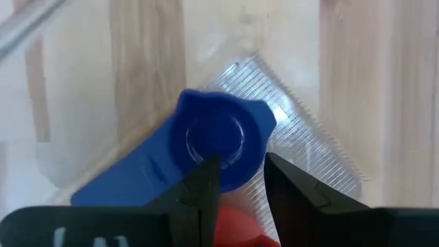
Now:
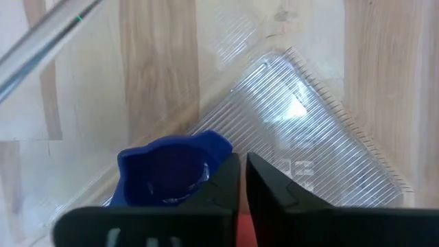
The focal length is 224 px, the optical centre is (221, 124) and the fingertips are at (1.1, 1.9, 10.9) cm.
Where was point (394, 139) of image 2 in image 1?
[360, 142]
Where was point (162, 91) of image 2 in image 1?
[150, 95]
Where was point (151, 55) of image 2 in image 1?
[141, 62]
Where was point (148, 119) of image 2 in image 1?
[135, 120]
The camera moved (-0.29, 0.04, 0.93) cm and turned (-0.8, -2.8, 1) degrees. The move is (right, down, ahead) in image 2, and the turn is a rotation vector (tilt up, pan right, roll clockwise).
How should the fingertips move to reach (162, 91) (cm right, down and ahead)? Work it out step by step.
Match in image 1: (150, 95)
Lens distortion: small
Corrected for the turn = (150, 95) rotated by (0.8, 2.8, -1) degrees = (161, 93)
Shift in y = 93 - 91 = 2 px, too small to triangulate
Depth: about 13.5 cm
Right of the camera = (x - centre x) * depth / focal length = (162 - 221) * 13.5 / 224 = -3.6 cm
Down from the camera = (y - centre y) * depth / focal length = (91 - 124) * 13.5 / 224 = -2.0 cm
Offset = (right, down, depth) - fingertips = (-3.6, -2.0, 13.5) - (1.1, 1.9, 10.9) = (-4.7, -3.9, 2.6) cm
If I closed now, would that point be between the fingertips? no
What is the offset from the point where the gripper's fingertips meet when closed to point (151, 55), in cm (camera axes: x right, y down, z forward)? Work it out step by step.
Match in image 1: (141, 62)
Lens distortion: small
Corrected for the turn = (141, 62) rotated by (0.8, 2.8, -1) degrees = (152, 61)
Shift in y = 61 - 55 = 6 px, too small to triangulate
Depth: about 13.4 cm
Right of the camera = (x - centre x) * depth / focal length = (151 - 221) * 13.4 / 224 = -4.2 cm
Down from the camera = (y - centre y) * depth / focal length = (55 - 124) * 13.4 / 224 = -4.1 cm
Offset = (right, down, depth) - fingertips = (-4.2, -4.1, 13.4) - (1.1, 1.9, 10.9) = (-5.3, -6.0, 2.5) cm
If I closed now, would that point be between the fingertips? no
